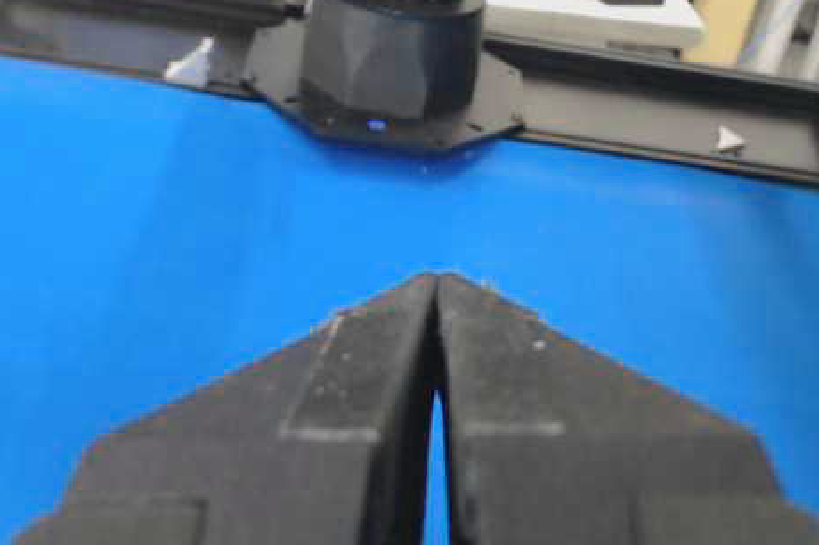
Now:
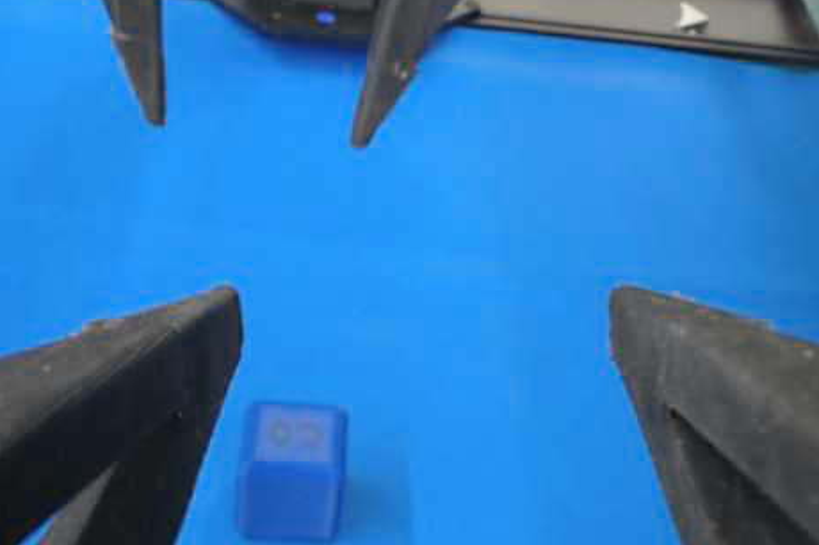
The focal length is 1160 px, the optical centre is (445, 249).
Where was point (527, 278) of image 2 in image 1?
hidden
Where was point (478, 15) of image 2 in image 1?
[521, 129]
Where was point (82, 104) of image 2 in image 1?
[141, 196]
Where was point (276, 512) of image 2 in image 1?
out of view
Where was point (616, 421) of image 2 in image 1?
hidden
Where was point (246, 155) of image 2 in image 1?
[296, 252]
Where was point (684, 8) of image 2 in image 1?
[722, 131]
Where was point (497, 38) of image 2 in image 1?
[540, 152]
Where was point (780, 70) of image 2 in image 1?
[816, 195]
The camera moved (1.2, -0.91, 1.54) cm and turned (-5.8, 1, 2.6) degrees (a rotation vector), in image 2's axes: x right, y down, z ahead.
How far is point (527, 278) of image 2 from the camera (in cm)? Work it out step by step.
In image 1: hidden, so can't triangulate
Depth by eye: about 58.8 cm
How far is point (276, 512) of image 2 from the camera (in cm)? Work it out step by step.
In image 1: out of view, so can't triangulate
Depth by eye: about 43.5 cm
